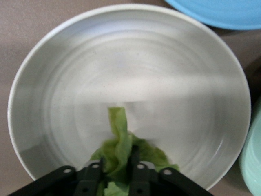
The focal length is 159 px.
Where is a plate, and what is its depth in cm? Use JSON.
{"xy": [82, 82], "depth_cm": 13.6}
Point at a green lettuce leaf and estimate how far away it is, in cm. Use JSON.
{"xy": [120, 148], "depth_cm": 13.1}
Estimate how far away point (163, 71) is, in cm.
13.5
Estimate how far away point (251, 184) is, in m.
0.159
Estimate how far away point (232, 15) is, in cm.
11.4
